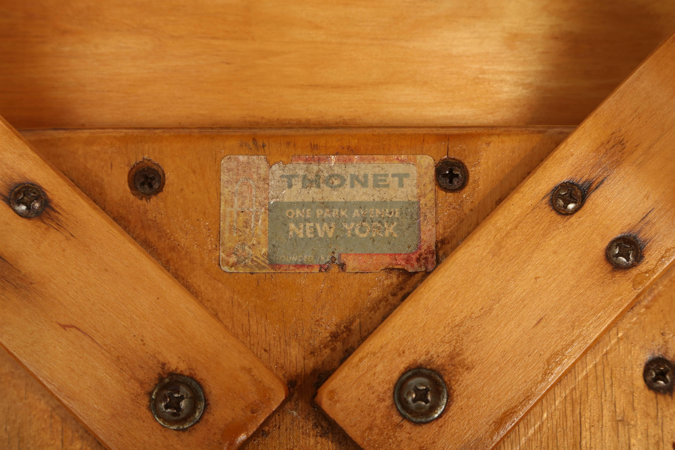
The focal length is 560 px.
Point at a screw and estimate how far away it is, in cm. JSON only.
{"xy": [177, 402], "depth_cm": 12.4}
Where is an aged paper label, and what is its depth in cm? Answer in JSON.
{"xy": [327, 214], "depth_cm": 14.0}
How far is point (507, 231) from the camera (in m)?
0.128
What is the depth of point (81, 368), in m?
0.125
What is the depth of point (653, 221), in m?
0.126
